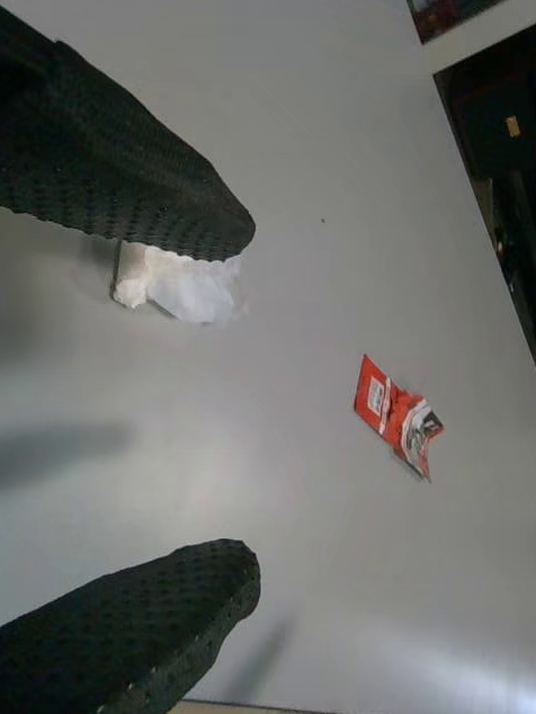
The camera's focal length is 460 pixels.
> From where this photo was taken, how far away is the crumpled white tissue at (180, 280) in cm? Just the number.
19.6
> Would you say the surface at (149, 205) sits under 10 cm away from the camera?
yes
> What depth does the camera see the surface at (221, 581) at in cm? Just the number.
8.4
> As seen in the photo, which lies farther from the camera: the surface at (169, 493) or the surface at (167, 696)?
surface at (169, 493)
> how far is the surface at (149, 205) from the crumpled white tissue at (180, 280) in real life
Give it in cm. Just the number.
12.6
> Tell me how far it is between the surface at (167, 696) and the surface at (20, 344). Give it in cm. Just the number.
13.3
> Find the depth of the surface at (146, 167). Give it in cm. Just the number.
6.4
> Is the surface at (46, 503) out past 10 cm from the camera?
yes
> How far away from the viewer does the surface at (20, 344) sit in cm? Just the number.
16.1
